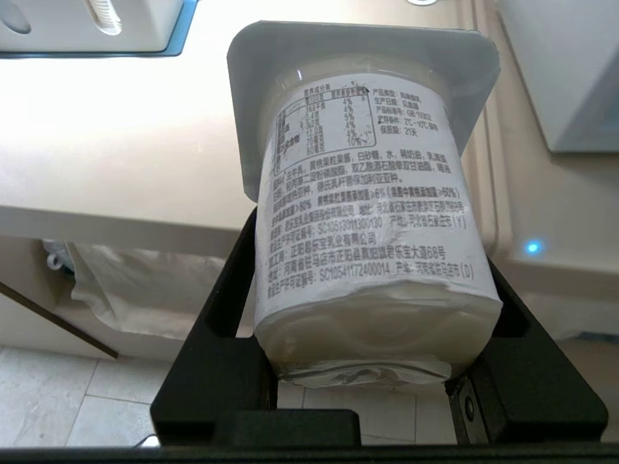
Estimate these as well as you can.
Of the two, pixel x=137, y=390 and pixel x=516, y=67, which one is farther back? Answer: pixel x=137, y=390
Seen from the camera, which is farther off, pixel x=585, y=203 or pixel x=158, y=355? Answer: pixel x=158, y=355
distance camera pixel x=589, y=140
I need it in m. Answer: 0.481
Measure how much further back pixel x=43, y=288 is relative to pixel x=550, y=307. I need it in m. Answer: 0.169
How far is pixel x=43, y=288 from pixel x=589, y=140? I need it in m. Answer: 1.042
